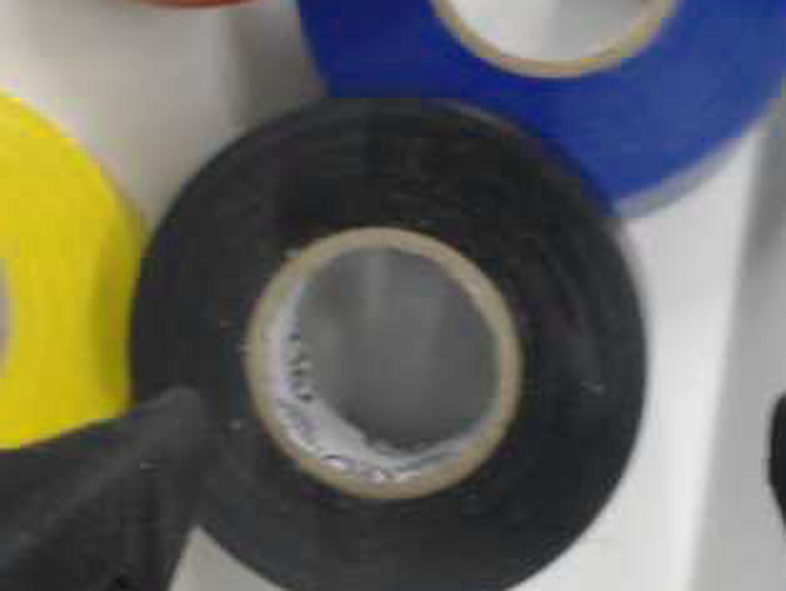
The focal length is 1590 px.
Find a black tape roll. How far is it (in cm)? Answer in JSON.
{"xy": [414, 527], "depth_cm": 21.2}
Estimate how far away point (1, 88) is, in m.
0.246
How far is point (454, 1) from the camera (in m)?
0.243
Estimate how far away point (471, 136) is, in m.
0.201
